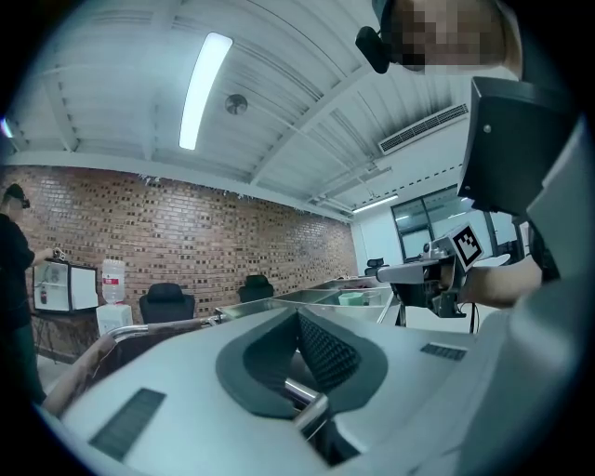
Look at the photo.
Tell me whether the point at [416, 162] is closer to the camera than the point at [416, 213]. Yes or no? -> Yes
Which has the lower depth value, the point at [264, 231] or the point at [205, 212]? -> The point at [264, 231] and the point at [205, 212] differ in depth, and the closer of them is the point at [205, 212].
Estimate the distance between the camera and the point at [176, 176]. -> The camera sees the point at [176, 176] at a depth of 1.95 metres.
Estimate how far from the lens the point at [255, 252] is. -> The scene depth at the point at [255, 252] is 2.67 metres.
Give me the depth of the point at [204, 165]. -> The distance between the lens and the point at [204, 165] is 2.39 metres.
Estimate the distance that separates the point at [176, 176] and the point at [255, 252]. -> The straight-line distance between the point at [176, 176] and the point at [255, 252] is 2.11 metres.
